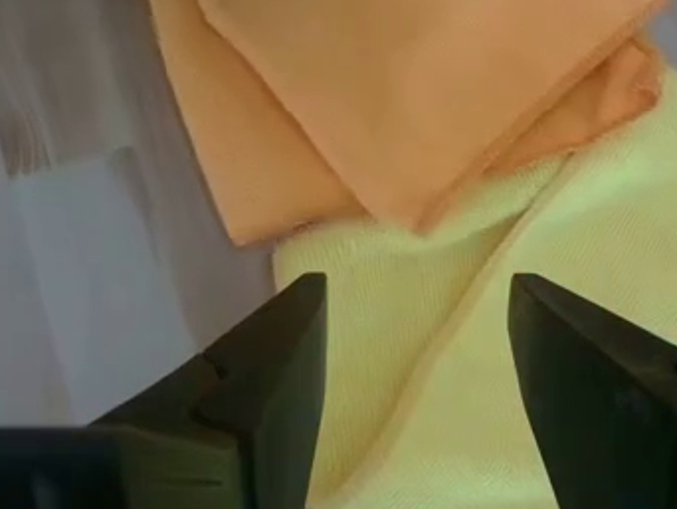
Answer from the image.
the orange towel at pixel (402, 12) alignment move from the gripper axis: 1 cm to the right and 3 cm up.
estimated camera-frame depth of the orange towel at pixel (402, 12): 25 cm.
